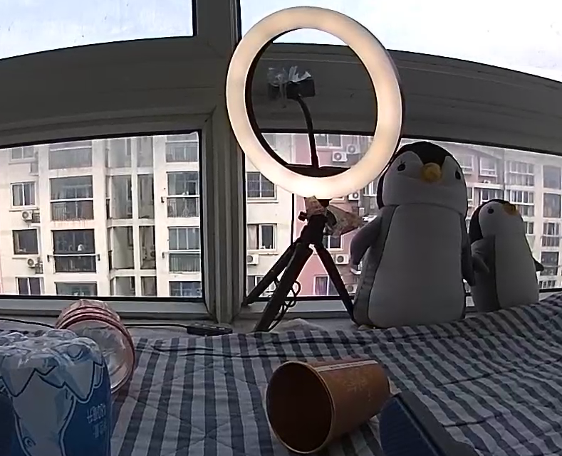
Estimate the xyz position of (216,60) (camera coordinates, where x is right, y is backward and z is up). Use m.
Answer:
(-0.095, -0.677, 0.274)

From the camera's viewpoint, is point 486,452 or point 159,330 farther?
point 159,330

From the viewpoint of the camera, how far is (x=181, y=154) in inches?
29.26

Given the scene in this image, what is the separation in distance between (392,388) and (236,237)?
0.381 m

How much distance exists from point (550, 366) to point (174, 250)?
2.055 ft

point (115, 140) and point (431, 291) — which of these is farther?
point (115, 140)

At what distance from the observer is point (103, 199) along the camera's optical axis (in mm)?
735

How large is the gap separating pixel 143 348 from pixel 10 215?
0.419 m

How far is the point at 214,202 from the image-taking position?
708mm

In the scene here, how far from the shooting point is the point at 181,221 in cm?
75.5

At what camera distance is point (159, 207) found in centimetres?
74.8

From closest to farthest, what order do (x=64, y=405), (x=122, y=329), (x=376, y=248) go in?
(x=64, y=405) < (x=122, y=329) < (x=376, y=248)

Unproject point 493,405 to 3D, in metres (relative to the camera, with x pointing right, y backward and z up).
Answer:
(0.219, -0.375, -0.166)

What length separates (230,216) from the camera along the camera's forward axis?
71.7cm

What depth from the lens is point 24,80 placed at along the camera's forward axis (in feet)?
2.089

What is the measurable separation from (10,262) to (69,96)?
34.1 centimetres

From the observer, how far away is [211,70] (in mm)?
677

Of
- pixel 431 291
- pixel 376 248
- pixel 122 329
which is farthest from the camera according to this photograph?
pixel 376 248

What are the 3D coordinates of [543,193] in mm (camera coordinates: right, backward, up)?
(573, -830, 85)

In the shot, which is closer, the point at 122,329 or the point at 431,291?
the point at 122,329

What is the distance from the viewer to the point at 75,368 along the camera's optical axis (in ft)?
0.567

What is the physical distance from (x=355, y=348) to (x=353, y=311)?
0.519 feet

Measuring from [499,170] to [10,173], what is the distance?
0.951 metres
